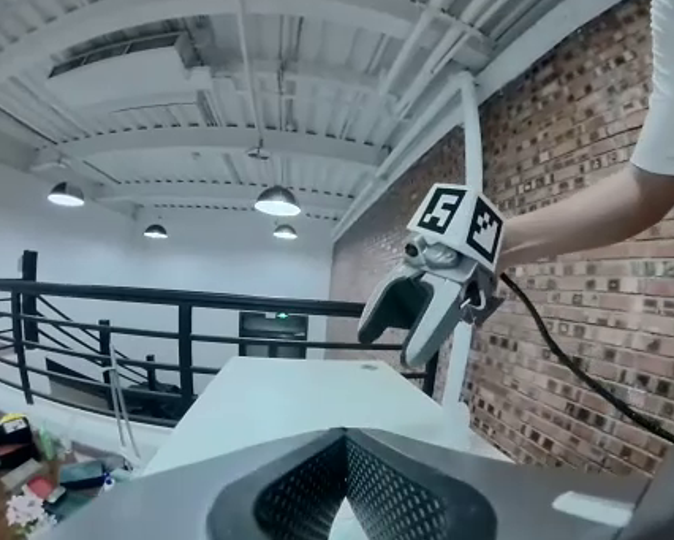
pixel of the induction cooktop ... Not in view.
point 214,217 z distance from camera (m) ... 5.8
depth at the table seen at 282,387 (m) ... 0.6
